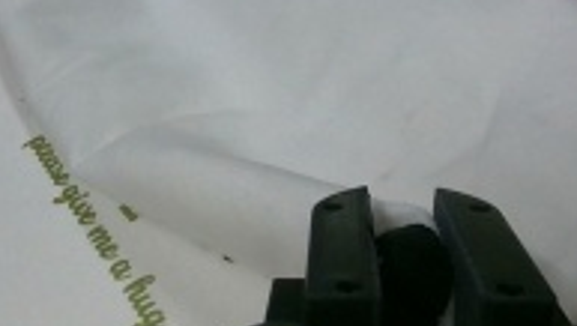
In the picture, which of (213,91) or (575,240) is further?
(213,91)

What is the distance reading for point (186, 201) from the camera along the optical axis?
0.558 ft

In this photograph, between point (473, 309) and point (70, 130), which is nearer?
point (473, 309)

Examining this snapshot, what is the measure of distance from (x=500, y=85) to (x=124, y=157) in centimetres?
10.6

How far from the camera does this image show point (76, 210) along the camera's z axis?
204mm

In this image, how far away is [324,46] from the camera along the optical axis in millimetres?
197

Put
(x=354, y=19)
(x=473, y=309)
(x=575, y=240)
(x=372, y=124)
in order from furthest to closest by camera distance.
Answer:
(x=354, y=19), (x=372, y=124), (x=575, y=240), (x=473, y=309)

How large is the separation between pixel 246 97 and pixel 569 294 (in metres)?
0.120

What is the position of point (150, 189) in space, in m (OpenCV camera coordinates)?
(-0.036, 0.007, 0.178)

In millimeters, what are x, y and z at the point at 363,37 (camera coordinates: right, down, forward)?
(22, -37, 192)

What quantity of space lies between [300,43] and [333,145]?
41mm

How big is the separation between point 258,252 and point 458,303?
0.243 ft

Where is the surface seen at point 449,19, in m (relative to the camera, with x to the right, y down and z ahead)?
(0.046, -0.041, 0.184)

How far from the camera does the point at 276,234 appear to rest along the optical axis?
0.142 metres

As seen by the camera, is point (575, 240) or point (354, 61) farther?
point (354, 61)

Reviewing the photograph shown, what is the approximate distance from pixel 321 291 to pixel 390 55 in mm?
122

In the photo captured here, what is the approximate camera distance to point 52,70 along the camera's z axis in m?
0.223

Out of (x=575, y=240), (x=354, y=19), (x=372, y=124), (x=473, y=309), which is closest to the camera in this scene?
(x=473, y=309)

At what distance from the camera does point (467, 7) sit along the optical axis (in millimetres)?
184

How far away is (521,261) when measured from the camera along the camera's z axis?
8.0 cm

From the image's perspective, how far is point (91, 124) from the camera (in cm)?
20.6

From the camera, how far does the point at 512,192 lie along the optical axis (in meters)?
0.135

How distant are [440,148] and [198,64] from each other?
9.0 centimetres
